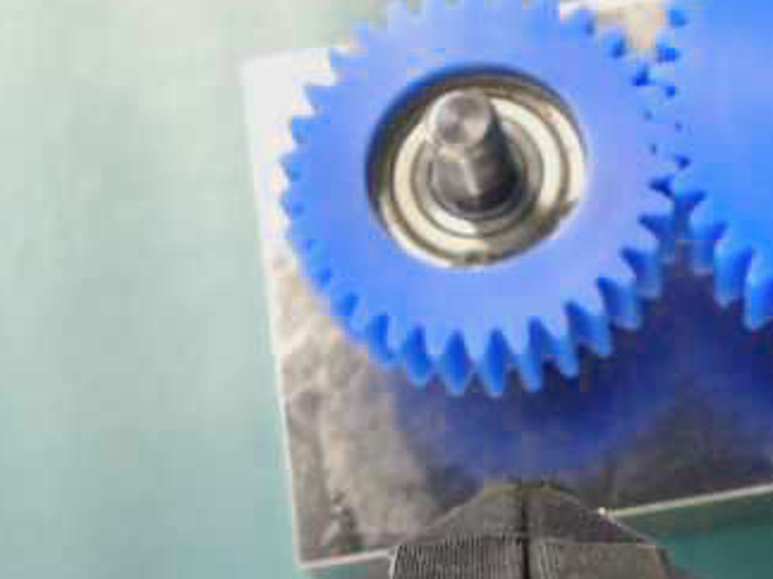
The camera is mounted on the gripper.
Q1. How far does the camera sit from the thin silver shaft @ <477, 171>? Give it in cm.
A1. It's about 23.0 centimeters away.

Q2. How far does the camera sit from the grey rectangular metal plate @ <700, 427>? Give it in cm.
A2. It's about 26.6 centimeters away.

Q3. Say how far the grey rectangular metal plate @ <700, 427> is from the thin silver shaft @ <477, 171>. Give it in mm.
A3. 63 millimeters or so.

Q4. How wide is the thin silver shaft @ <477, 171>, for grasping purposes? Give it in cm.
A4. Around 1.1 centimeters across.

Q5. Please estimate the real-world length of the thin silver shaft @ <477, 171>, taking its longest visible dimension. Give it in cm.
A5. I make the thin silver shaft @ <477, 171> about 1.9 centimeters.

